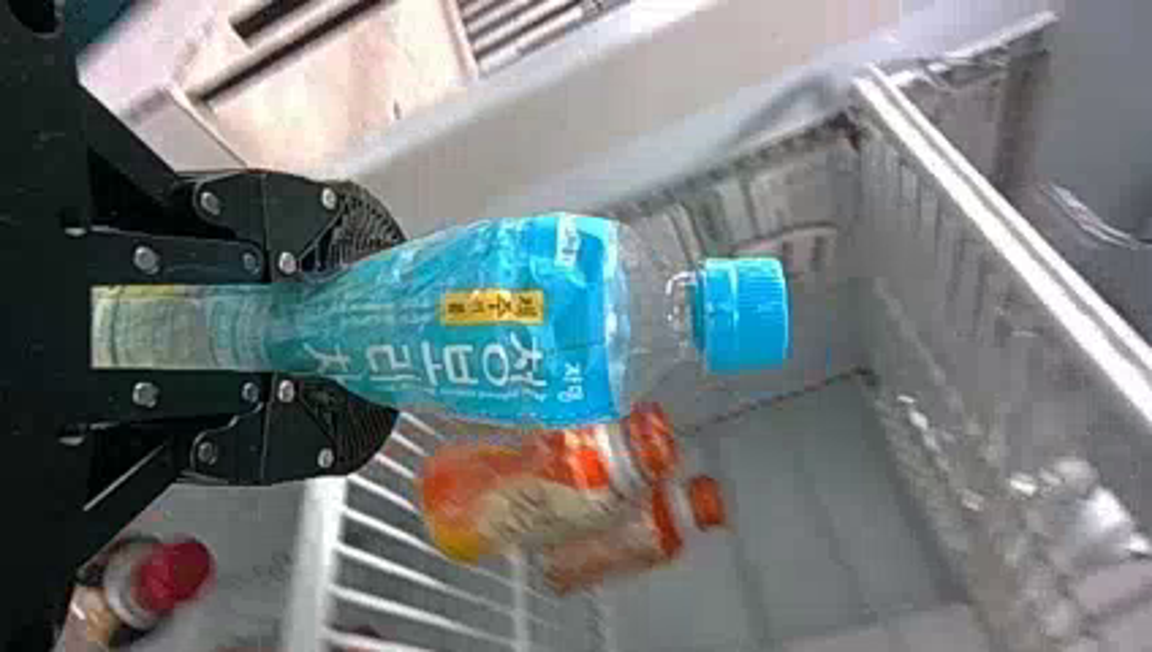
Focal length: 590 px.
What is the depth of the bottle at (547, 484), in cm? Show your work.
Actual size ≈ 12.7 cm
Endpoints: (426, 511), (675, 456)
Size in the image = sqrt((675 - 426)^2 + (511 - 456)^2) = 255 px
Distance from the camera = focal length * actual size / size in the image = 590 * 12.7 / 255 = 29.4 cm
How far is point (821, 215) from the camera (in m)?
0.366
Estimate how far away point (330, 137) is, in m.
1.446
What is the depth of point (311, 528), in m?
0.239
